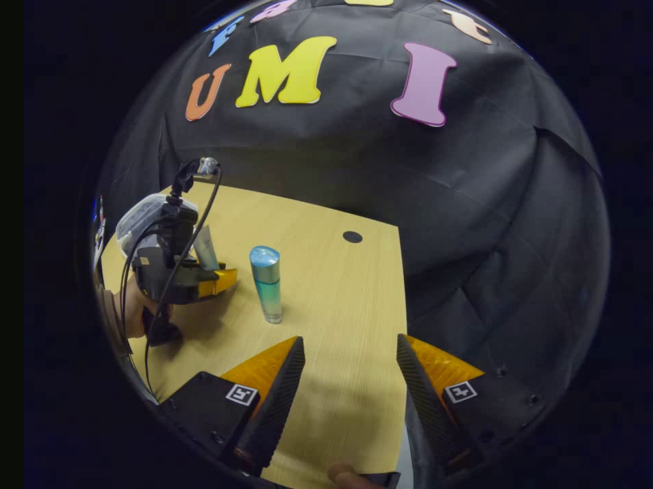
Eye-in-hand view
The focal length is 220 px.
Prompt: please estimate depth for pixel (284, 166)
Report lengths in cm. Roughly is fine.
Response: 70 cm.

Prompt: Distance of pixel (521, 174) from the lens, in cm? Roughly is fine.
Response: 51 cm.

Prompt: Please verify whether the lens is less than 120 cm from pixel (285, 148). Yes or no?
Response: Yes.

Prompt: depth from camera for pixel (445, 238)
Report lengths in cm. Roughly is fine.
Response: 74 cm.

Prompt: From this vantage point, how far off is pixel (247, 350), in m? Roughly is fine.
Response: 0.29 m.

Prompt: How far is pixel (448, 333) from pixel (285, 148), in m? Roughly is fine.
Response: 1.19 m.

